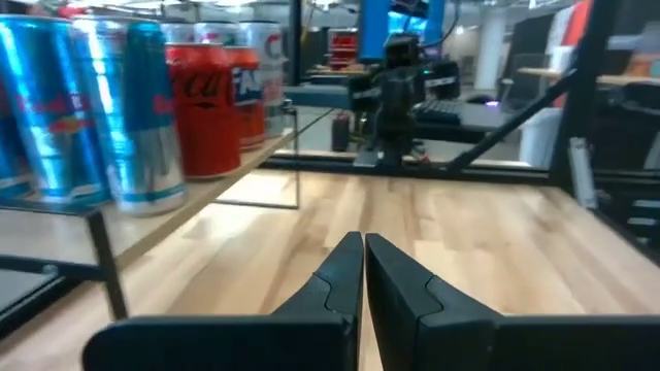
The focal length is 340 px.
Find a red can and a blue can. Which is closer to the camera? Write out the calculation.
Red can: at (198, 61), depth ≈ 27.8 cm
Blue can: at (42, 78), depth ≈ 22.2 cm
Comparison: 22.2 < 27.8
Closer to the camera: blue can
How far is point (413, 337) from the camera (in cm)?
6.0
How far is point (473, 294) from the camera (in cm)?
39.0
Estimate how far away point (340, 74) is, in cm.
139.0
